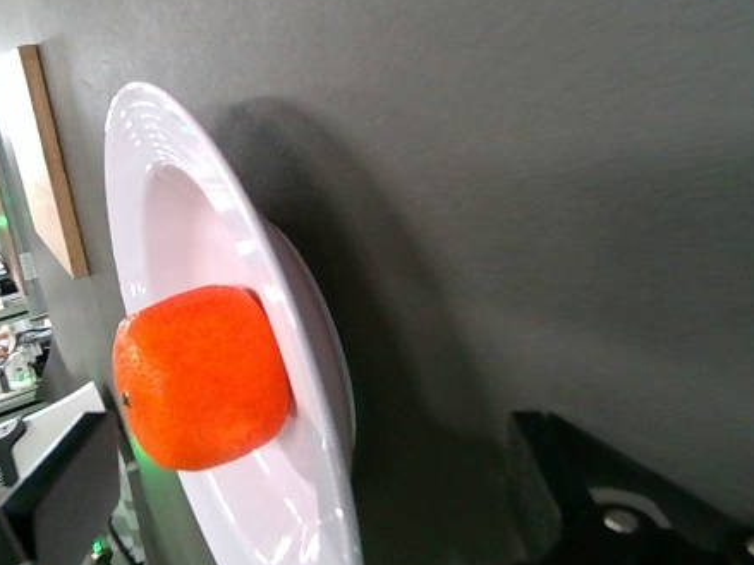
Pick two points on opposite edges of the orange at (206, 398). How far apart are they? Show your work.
Actual size ≈ 6.1 cm
Opposite edges: (173, 298), (227, 461)
Apparent size = √((227 − 173)² + (461 − 298)²) = 172 px
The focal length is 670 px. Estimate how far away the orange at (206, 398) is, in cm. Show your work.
Depth = focal length × actual size / apparent size = 670 × 6.1 / 172 = 23.8 cm
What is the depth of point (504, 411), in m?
0.15
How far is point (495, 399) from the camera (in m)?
0.15
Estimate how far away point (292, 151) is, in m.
0.21
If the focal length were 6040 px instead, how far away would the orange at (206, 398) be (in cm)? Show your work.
Depth = focal length × actual size / apparent size = 6040 × 6.1 / 172 = 214.2 cm
